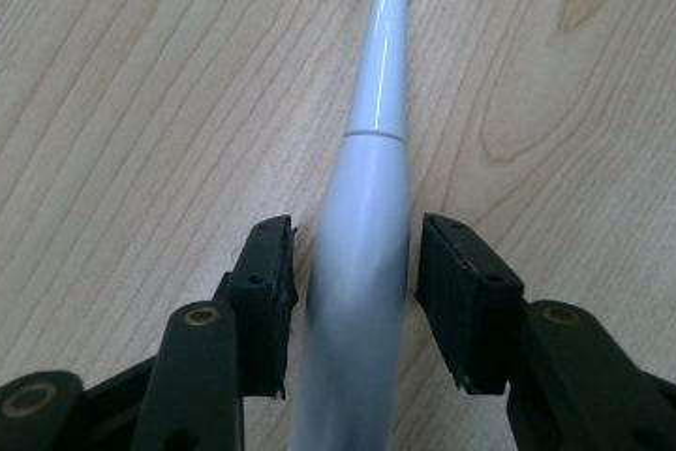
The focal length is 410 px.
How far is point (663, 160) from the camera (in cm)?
11.0
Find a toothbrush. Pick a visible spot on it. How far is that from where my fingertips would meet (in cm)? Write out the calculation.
Where the fingertips would meet: at (350, 252), depth ≈ 11.4 cm
Toothbrush: at (344, 399), depth ≈ 8.4 cm
Ahead = object depth - fingertip depth = 8.4 - 11.4 = -3.0 cm
Right of the fingertips ≈ -0.4 cm
Down from the fingertips ≈ 2.8 cm
Distance = sqrt(ahead^2 + right^2 + down^2) = sqrt((-3.0)^2 + (-0.4)^2 + 2.8^2) = 4.1 cm
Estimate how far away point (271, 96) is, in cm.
12.1
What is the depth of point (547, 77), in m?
0.115
